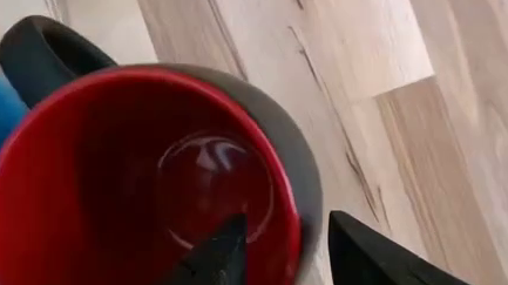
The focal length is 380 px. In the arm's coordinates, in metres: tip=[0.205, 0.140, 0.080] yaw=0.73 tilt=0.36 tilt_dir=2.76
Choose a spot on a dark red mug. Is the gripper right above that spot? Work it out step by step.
Dark red mug: pixel (175, 150)
Going straight down, the gripper lands at: (304, 192)
Error right in the image ≈ -0.052 m
Error up in the image ≈ 0.021 m
Image right, in the arm's axes = (cos(yaw), sin(yaw)) = (cos(0.73), sin(0.73)) = (0.745, 0.667)
Image up, in the arm's axes = (-sin(yaw), cos(yaw)) = (-0.667, 0.745)
Move = error right * image right + error up * image up = -0.052 * (0.745, 0.667) + 0.021 * (-0.667, 0.745) = (-0.053, -0.019) m
New position = tip + move = (0.205, 0.140) + (-0.053, -0.019) = (0.152, 0.121) m
Distance to move = sqrt((-0.053)^2 + (-0.019)^2) = 0.056 m
Lined up (within 0.02 m)? 0.056 >= 0.02, so no
